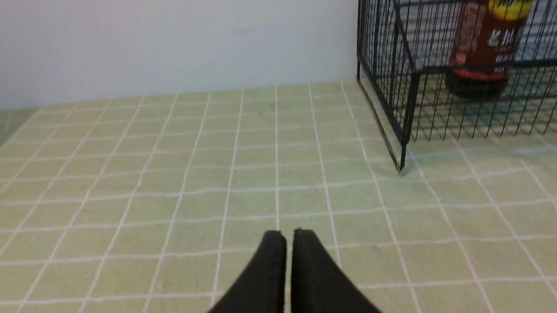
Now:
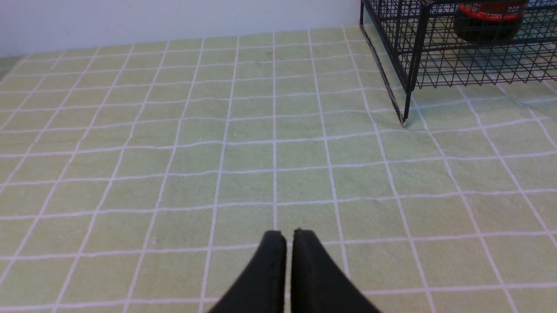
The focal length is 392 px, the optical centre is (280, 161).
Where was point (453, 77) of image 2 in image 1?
[446, 130]
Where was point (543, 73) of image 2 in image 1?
[530, 126]
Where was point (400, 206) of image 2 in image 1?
[399, 252]
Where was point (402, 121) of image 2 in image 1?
[399, 170]
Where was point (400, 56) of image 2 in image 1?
[394, 112]
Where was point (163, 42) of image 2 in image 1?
[172, 95]
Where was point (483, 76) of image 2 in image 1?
[474, 130]
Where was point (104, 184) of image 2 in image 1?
[113, 230]
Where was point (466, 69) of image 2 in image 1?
[457, 123]
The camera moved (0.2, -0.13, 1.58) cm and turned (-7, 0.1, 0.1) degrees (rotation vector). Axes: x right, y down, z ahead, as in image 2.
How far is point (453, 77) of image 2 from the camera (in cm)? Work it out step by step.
Match in image 1: (446, 130)
Lens distortion: small
Corrected for the turn = (446, 130) rotated by (7, -0.1, -0.1) degrees = (448, 81)
Parallax in x = 448 - 453 = -5 px, too small to triangulate
Depth ≈ 43.5 cm
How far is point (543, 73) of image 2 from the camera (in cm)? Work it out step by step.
Match in image 1: (530, 126)
Lens distortion: small
Corrected for the turn = (530, 126) rotated by (7, -0.1, -0.1) degrees = (534, 77)
Parallax in x = 534 - 543 = -9 px, too small to triangulate
Depth ≈ 43.6 cm
